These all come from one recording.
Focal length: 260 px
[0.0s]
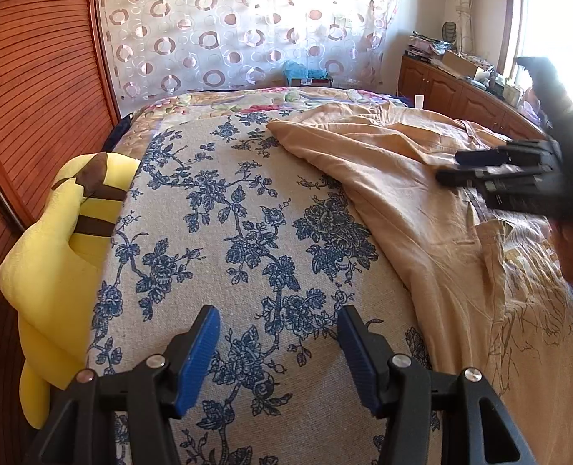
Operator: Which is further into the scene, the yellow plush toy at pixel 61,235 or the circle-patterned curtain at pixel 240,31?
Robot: The circle-patterned curtain.
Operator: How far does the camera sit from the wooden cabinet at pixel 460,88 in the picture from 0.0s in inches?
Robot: ~48.7in.
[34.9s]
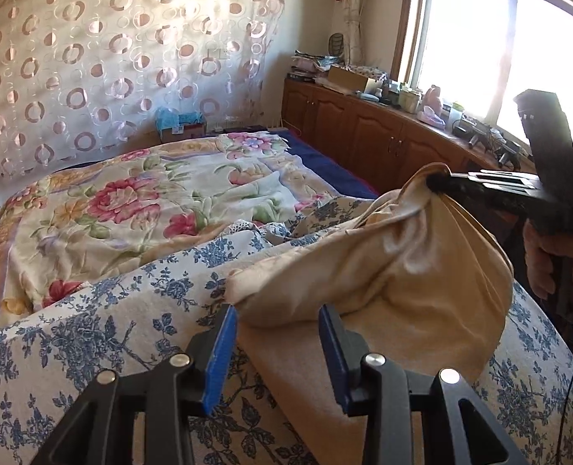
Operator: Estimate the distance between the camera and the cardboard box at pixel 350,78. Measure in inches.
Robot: ~56.5in.
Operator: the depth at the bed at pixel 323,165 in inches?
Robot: ~41.8in.
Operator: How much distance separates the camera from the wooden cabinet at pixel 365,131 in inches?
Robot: ~56.3in.
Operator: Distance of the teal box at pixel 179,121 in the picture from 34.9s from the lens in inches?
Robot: ~59.3in.
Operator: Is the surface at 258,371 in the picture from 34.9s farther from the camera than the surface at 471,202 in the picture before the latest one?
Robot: No.
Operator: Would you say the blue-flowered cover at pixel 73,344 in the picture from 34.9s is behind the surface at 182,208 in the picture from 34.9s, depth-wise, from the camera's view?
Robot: No.
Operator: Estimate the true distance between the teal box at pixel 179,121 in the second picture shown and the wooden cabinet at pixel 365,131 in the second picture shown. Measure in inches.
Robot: ~47.1in.
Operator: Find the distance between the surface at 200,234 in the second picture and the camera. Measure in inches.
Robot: ~24.3in.
